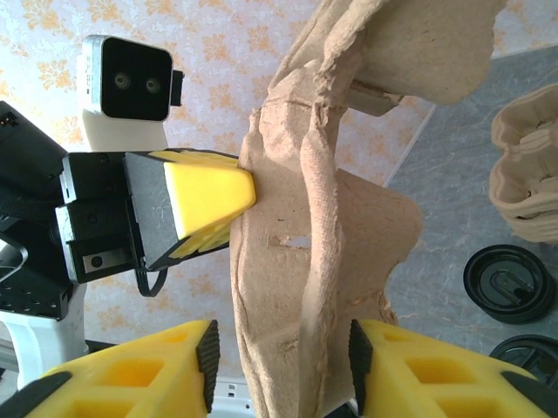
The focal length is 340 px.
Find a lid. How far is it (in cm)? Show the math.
Pixel: (506, 280)
Edge pixels: (484, 309), (536, 257)
Apparent span = sqrt((536 - 484)^2 + (309 - 257)^2) = 74 px
Physical span ≈ 8.7 cm
Depth = focal length * physical span / apparent span = 340 * 8.7 / 74 = 40.0 cm
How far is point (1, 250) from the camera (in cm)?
26.5
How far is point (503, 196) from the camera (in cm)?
41.3
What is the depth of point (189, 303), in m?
0.747
